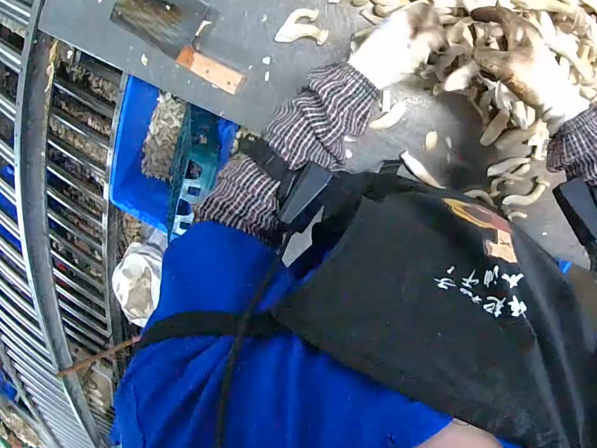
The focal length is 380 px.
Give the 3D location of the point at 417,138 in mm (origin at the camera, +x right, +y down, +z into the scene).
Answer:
(179, -129, 537)

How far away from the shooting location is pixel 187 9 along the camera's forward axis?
19.39 inches

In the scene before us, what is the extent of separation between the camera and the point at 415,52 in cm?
35.3

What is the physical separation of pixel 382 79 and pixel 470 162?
0.843 ft

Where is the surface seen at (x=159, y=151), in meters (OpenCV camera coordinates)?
(-0.579, -0.261, 1.435)

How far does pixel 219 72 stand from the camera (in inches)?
20.50

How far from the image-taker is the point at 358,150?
56.8 centimetres

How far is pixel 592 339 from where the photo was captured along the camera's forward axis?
0.224m

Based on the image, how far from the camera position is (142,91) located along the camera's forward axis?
1.205 meters

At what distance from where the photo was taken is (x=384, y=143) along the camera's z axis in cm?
55.1

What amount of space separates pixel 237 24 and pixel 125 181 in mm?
1049

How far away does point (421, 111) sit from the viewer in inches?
20.36

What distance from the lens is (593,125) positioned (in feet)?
0.906

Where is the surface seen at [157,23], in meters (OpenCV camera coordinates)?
(-0.253, -0.298, 0.516)
